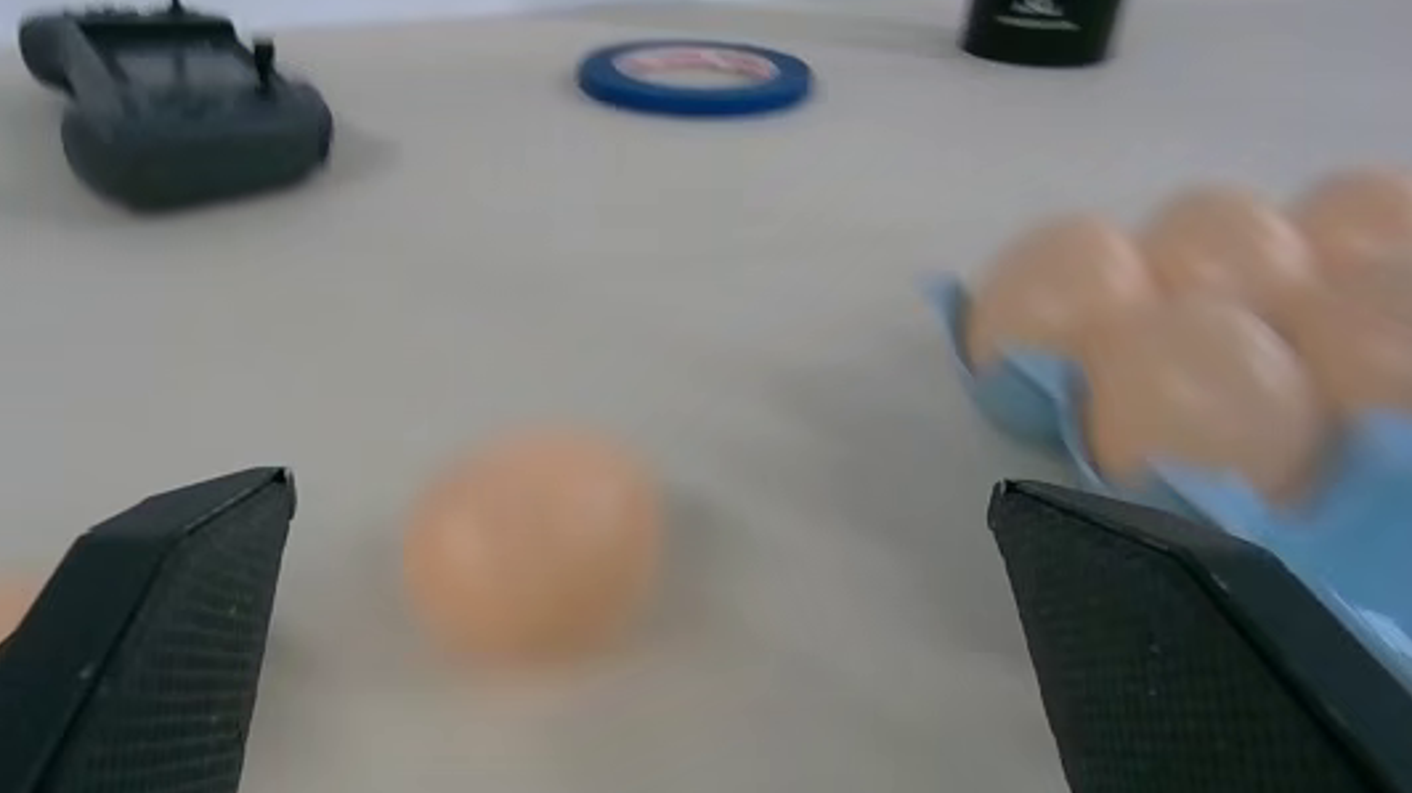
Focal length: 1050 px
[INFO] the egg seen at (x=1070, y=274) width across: 44 millimeters
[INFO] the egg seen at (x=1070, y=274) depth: 227 millimeters
